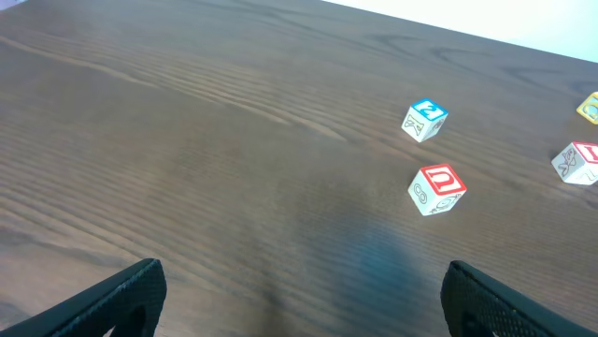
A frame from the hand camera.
> Would a line sliding down from the top of the photo reach the block @ <426, 113> before the cube @ <436, 187>?
yes
> Is the cube @ <436, 187>'s pixel x-coordinate greater than half the image width?
yes
> If the image were rotated 180 degrees, which side would the cube @ <436, 187> be on, right or left?
left
> Assuming grippers parked at each side edge of the image and the closer one picks things up, will the right gripper pick up the block @ <426, 113>?
yes
> Rejecting the object shown higher in the frame, which of the block @ <426, 113> or the cube @ <436, 187> would be chosen?
the cube
